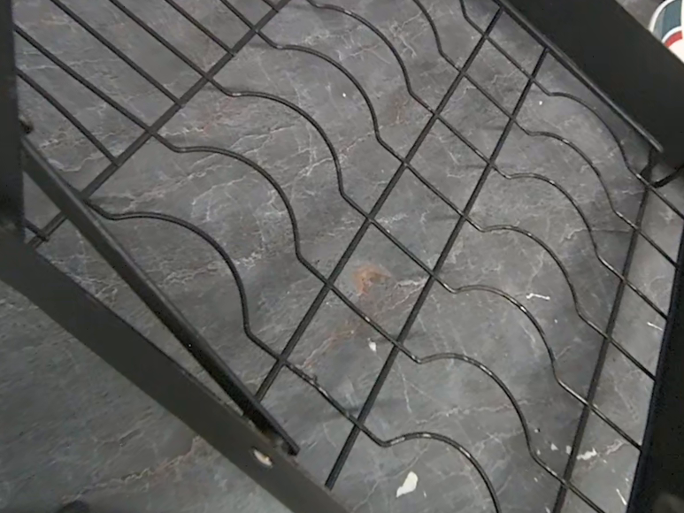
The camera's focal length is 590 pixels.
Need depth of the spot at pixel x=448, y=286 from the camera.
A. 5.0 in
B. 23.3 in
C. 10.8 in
C
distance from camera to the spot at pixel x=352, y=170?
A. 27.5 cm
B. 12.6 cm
A
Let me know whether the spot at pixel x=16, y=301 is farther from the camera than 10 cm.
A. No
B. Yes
B
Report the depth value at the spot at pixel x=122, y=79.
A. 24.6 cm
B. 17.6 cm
A
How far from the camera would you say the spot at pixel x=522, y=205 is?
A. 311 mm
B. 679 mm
A
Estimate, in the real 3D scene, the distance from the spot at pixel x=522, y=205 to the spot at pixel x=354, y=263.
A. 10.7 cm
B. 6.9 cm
A
